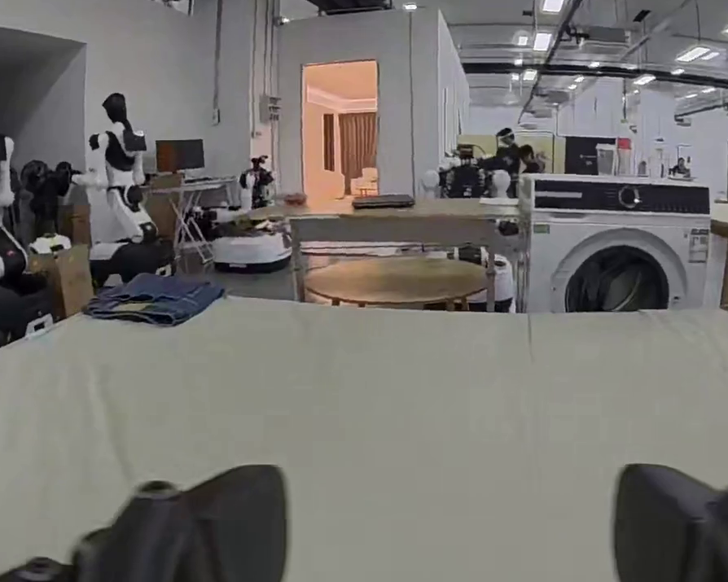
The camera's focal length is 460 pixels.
- What is the depth value of pixel (401,109)?
- 5.97 m
- What's the camera depth reading for pixel (80,230)?
- 4.20 m
- Distance of pixel (134,474) from the lens?
- 0.44 m
- Is it pixel (114,8) or pixel (366,514) that's closer to the camera?
- Pixel (366,514)
- Distance from pixel (114,8) to pixel (366,514)?
- 5.74 m
- What's the distance to pixel (500,96) from the camera position?
- 7.31 m
- How far do you reckon pixel (401,109) is from pixel (80,230)?
- 4.26 m
- Depth of pixel (43,321) from the viewer?
- 2.35 m
